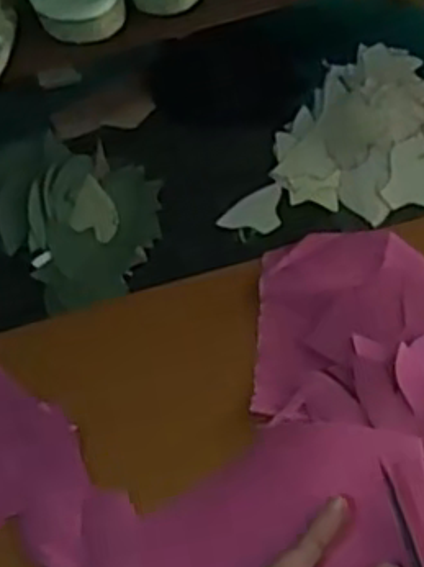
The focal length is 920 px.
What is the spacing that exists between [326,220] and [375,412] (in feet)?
1.059

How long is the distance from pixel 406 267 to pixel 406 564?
0.480 metres

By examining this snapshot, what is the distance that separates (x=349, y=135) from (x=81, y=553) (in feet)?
1.844

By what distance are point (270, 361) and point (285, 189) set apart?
0.944 feet

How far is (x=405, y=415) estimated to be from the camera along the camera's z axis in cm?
77.6

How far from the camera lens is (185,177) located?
1180 millimetres

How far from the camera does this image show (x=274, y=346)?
0.836 meters

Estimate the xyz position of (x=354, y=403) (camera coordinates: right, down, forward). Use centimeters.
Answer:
(12.4, 10.5, 79.0)

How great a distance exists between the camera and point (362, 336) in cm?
82.4

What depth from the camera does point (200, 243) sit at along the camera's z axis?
1.188m

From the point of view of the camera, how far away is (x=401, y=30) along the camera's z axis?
1185mm

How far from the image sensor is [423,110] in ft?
3.376

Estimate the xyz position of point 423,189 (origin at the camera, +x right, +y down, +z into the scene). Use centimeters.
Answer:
(23.7, -10.4, 103.4)

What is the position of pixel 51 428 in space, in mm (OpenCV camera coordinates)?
(-144, 131, 824)

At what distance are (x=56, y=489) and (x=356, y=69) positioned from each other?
581 mm

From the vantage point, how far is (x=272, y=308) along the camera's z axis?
861mm

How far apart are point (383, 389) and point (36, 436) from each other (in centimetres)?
31.1

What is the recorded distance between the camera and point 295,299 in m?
0.861
